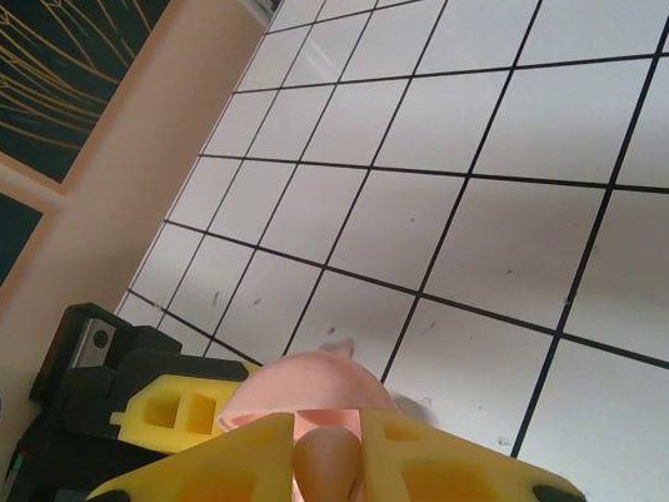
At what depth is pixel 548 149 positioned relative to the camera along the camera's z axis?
35.2 cm

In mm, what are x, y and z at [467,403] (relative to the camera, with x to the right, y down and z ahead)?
(82, 95, 308)

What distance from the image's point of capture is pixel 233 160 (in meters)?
0.602

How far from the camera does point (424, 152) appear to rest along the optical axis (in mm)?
420

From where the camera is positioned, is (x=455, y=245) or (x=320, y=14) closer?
(x=455, y=245)

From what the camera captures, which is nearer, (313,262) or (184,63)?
(313,262)

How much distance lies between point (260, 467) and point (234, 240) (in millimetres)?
473

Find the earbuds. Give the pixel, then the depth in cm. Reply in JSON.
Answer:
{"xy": [326, 466], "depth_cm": 8.3}

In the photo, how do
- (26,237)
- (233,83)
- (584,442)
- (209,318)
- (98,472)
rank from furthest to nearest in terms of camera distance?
1. (233,83)
2. (26,237)
3. (209,318)
4. (584,442)
5. (98,472)

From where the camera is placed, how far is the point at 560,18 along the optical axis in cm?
39.5

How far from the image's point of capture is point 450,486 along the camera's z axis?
7.1cm

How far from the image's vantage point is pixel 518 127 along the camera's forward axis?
37.5cm

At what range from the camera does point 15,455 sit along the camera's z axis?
140mm

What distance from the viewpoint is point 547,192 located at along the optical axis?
1.111 feet

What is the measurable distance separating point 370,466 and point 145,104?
0.702m

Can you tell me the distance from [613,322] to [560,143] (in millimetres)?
133

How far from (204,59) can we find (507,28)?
1.516 ft

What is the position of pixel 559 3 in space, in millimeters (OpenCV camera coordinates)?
(181, -199, 402)
